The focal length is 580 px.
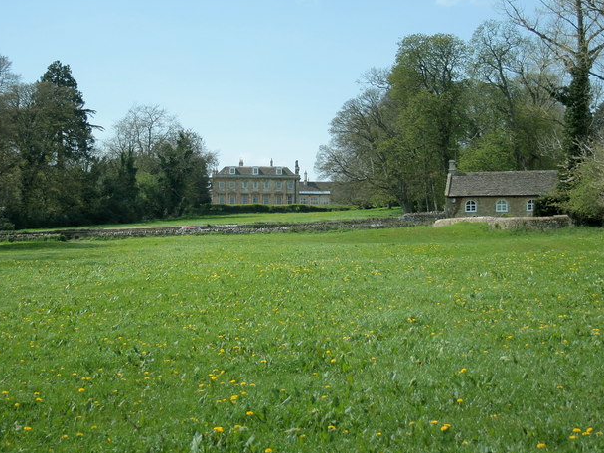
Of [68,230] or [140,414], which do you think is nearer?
[140,414]

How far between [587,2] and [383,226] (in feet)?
111

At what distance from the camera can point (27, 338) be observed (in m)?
9.19

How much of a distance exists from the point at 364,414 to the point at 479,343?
10.7 feet

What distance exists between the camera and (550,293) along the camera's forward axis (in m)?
12.2

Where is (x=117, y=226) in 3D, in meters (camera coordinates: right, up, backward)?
(-20.24, 0.05, -63.35)

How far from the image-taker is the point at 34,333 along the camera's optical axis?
31.2 feet

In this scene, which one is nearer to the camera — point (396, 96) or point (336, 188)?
point (396, 96)

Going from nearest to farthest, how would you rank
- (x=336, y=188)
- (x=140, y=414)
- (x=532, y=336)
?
(x=140, y=414) < (x=532, y=336) < (x=336, y=188)

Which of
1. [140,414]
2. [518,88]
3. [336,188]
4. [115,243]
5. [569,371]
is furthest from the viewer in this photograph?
[336,188]

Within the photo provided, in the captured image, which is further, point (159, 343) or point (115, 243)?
point (115, 243)

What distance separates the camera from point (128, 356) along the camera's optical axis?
26.7 feet

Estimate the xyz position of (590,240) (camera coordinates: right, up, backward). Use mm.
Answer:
(13903, -694, -27742)

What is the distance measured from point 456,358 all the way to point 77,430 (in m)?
4.80

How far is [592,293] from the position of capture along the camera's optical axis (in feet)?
40.1

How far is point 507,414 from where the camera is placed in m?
5.97

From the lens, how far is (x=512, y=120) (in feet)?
191

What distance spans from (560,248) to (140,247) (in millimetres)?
21760

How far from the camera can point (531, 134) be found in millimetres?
58943

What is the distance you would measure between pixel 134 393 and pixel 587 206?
35816mm

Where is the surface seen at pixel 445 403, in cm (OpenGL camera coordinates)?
(156, -193, -628)

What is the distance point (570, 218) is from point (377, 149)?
2698 cm

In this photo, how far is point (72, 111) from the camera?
2503 inches
